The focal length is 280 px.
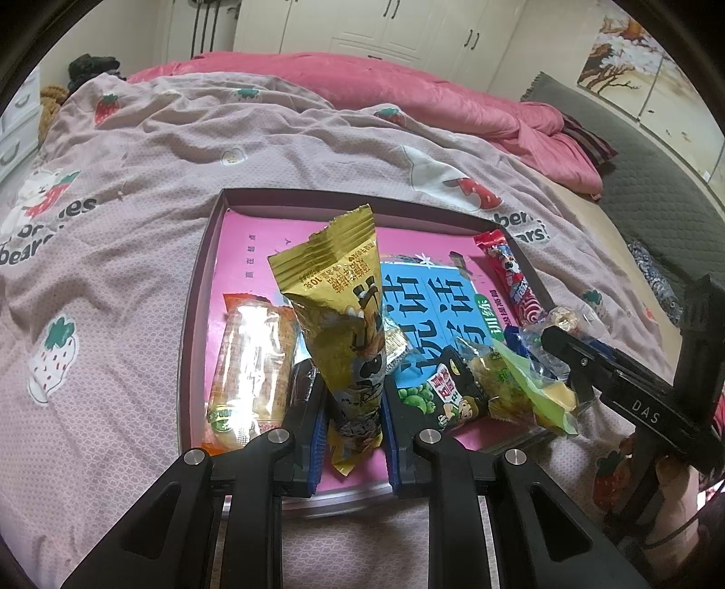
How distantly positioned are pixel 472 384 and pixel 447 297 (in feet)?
0.294

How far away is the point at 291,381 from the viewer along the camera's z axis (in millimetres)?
135

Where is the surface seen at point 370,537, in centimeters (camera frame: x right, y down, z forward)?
(0.7, 12.1, 11.3)

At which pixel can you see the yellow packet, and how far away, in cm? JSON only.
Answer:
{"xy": [340, 317], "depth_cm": 6.6}

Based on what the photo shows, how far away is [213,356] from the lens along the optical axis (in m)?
0.147

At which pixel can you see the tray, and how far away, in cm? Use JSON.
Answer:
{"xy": [200, 290], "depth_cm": 15.1}

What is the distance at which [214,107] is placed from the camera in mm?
303

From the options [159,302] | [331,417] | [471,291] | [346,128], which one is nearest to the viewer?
[331,417]

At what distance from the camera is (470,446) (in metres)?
0.156

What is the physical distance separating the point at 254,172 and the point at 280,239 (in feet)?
0.368

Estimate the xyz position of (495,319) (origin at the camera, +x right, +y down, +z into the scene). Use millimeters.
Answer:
(125, 8, 232)

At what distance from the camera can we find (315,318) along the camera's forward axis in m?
0.066

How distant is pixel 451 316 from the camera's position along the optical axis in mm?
218

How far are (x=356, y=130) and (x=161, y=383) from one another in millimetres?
399

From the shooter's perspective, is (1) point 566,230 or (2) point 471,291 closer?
(2) point 471,291

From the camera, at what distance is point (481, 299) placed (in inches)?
9.54

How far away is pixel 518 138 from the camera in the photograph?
713 mm

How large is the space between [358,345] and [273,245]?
0.544 feet

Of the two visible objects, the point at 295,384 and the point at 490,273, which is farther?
the point at 490,273
